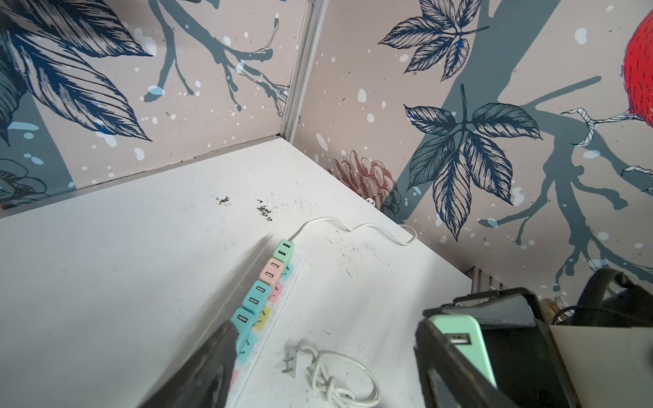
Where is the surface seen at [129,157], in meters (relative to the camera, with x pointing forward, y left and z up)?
(0.488, 0.417, 0.083)

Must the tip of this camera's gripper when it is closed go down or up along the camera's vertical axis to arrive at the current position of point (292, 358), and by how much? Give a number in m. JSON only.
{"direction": "down", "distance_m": 0.158}

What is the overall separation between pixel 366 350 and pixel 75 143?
61.2 cm

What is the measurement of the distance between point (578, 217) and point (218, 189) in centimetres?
78.7

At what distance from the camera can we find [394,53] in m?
0.558

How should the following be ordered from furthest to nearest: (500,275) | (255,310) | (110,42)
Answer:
(500,275), (110,42), (255,310)

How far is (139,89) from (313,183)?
0.429 m

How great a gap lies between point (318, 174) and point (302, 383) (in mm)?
499

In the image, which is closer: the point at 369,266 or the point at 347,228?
the point at 369,266

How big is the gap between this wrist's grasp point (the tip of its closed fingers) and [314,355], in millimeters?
296

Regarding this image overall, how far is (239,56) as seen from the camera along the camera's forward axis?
566 mm

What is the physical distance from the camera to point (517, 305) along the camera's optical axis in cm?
16.3

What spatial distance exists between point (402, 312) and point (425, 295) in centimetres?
8.5

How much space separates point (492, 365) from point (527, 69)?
0.505 meters

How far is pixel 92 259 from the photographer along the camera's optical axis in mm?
346

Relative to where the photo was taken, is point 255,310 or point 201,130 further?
point 201,130

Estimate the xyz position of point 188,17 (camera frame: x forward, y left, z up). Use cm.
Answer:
(44.1, 26.4, 32.8)

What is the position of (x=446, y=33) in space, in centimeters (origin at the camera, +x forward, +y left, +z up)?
(48.3, -25.7, 32.7)

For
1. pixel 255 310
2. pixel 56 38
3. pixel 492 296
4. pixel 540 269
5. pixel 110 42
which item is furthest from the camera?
pixel 540 269

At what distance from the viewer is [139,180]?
0.477m

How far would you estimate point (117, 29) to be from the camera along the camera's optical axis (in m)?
0.374

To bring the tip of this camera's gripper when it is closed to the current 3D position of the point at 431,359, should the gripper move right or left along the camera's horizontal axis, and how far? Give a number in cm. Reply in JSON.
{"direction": "right", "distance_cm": 3.8}

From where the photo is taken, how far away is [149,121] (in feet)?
1.596

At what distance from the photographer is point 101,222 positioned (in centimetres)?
38.9

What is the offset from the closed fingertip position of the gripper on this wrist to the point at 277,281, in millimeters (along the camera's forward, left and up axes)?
(266, 74, -71)

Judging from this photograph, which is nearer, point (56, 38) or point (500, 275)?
point (56, 38)

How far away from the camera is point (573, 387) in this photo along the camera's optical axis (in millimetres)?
151
